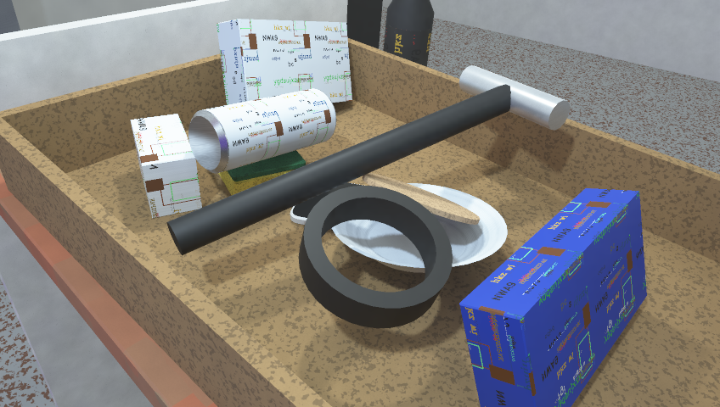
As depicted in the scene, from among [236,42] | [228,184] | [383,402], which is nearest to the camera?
[383,402]

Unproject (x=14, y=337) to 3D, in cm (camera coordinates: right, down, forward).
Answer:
(-78.8, 30.5, 124.0)

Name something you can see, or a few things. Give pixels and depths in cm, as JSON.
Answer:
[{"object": "box", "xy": [558, 303], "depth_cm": 30.7}, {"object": "can", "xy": [260, 129], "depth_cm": 45.3}]

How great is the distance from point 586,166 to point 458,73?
2319mm

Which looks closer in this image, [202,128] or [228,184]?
[202,128]

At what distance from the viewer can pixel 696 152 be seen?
2.20m

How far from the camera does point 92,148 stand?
535 mm

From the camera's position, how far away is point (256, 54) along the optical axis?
0.56m

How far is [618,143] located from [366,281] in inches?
10.47

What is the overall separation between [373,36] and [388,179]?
170.3 cm

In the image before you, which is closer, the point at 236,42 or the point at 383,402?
the point at 383,402

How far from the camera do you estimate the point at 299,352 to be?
369mm

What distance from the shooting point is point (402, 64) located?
2.061ft

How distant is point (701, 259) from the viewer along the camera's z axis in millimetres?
478

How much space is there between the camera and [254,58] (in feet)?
1.82

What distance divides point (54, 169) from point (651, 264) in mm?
489

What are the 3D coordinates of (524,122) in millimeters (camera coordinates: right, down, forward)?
(167, -82, 551)

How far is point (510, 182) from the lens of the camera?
56.3 cm
